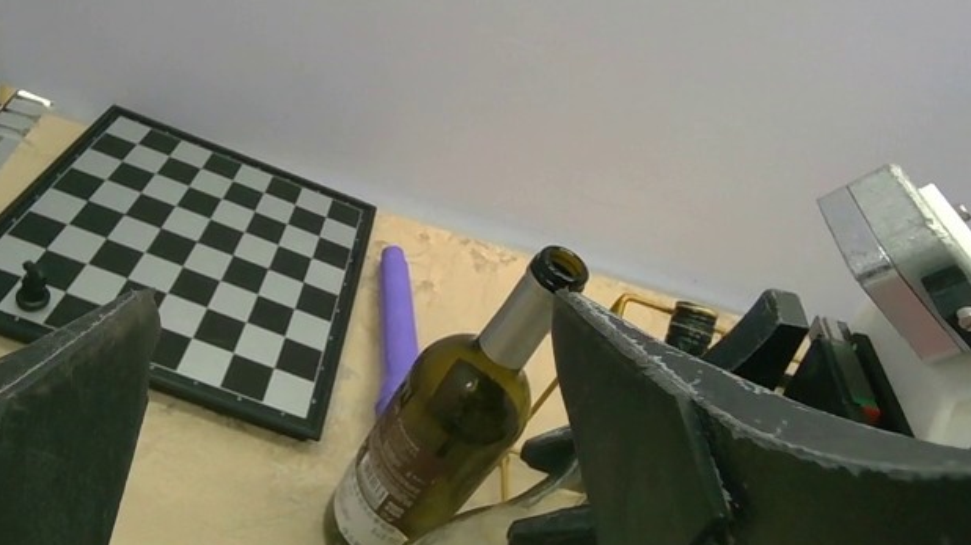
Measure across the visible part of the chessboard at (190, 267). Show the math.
True size ≈ 31.2 cm
Opposite edges: (11, 203), (346, 323)
Size in pixels = √((346 - 11)² + (323 - 203)²) = 356 px
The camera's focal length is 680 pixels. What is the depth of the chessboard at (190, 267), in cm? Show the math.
Depth = focal length × true size / size in pixels = 680 × 31.2 / 356 = 59.6 cm
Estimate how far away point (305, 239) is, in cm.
68.9
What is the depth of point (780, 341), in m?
0.221
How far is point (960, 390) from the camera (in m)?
0.165
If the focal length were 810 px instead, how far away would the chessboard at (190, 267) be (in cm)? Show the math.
Depth = focal length × true size / size in pixels = 810 × 31.2 / 356 = 71.0 cm
